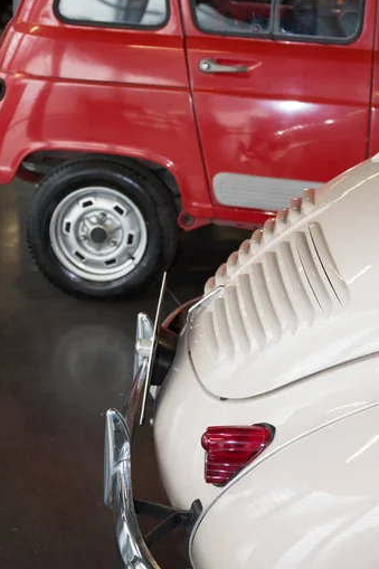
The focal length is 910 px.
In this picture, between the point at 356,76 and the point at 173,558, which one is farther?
the point at 356,76

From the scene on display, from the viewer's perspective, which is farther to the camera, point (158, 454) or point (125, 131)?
point (125, 131)

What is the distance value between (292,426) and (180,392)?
381mm

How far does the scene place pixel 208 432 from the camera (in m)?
2.05

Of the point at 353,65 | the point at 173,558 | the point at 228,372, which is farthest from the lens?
the point at 353,65

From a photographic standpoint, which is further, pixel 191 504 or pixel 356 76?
pixel 356 76

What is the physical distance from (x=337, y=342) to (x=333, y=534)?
1.35ft

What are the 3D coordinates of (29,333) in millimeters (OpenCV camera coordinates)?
(-779, 240, 4446)

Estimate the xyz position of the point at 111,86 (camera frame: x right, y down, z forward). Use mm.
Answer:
(-378, -956, 4377)

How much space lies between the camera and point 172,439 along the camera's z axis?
2.24 meters

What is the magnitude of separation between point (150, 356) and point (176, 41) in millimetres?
2405

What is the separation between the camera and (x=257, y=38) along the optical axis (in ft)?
14.2

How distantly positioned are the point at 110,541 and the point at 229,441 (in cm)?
120

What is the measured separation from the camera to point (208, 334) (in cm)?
233

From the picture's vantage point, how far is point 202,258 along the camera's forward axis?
562 centimetres

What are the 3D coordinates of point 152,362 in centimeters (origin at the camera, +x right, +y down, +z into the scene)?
(-10, 20, 238)

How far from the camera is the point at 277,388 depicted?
206cm

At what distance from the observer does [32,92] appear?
443cm

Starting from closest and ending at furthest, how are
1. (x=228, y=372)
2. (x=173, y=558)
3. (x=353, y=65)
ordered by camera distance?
1. (x=228, y=372)
2. (x=173, y=558)
3. (x=353, y=65)

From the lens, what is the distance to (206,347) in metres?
2.30

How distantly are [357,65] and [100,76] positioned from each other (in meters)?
1.23

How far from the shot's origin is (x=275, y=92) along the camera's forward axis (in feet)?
14.1

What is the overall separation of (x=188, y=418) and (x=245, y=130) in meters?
2.40
